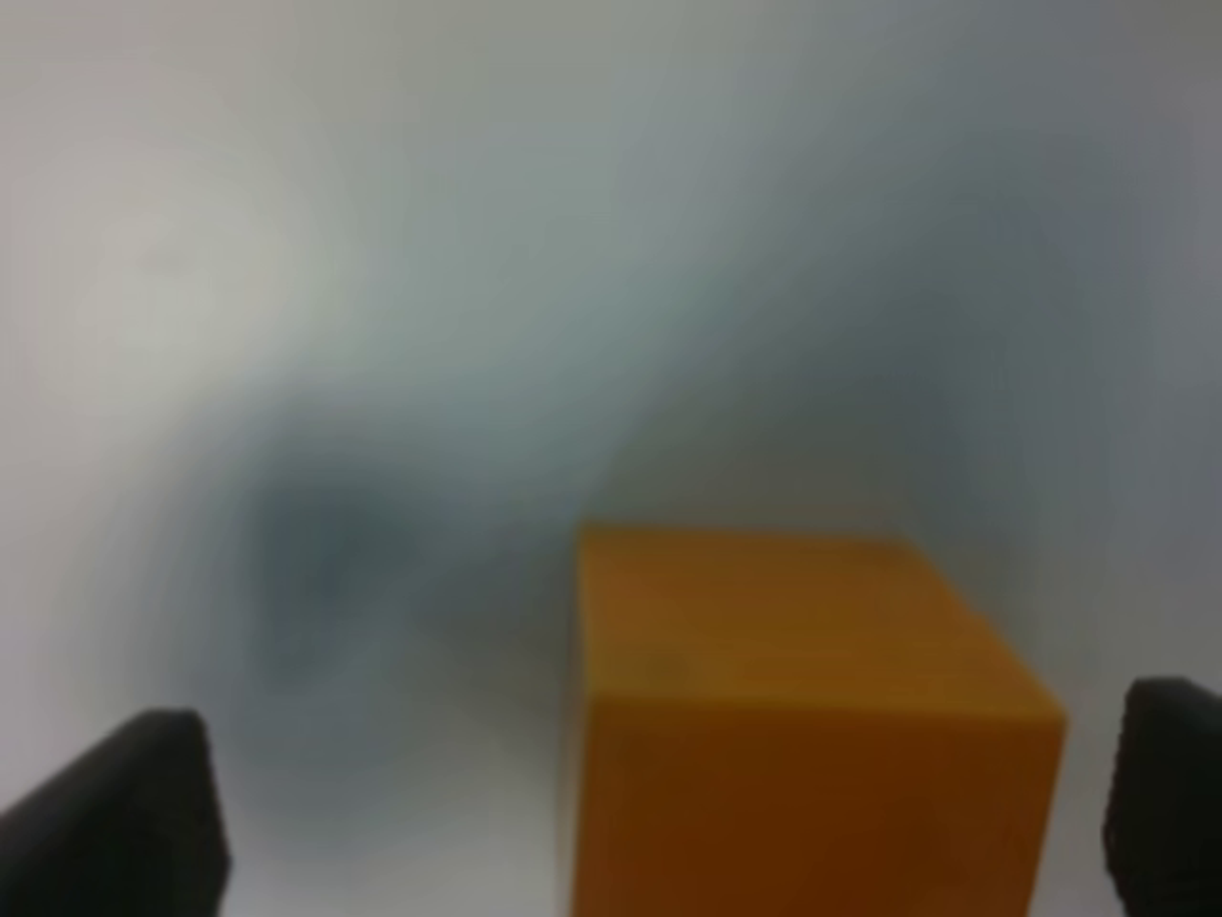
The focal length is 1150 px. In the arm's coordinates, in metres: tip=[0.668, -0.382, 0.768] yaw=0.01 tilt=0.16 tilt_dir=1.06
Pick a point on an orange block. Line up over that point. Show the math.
Orange block: at (802, 726)
Going straight down, the gripper lands at: (651, 761)
Offset right in the picture ≈ 0.008 m
Offset up in the picture ≈ 0.017 m
Picture right, in the arm's axes = (cos(yaw), sin(yaw)) = (cos(0.01), sin(0.01)) = (1.000, 0.010)
Picture up, in the arm's axes = (-sin(yaw), cos(yaw)) = (-0.010, 1.000)
Move = offset right × picture right + offset up × picture up = 0.008 × (1.000, 0.010) + 0.017 × (-0.010, 1.000) = (0.008, 0.017) m
New position = tip + move = (0.668, -0.382) + (0.008, 0.017) = (0.676, -0.365) m
Length of the move = √(0.008² + 0.017²) = 0.019 m
Lined up before the move (within 0.02 m)? 0.019 < 0.02, so yes
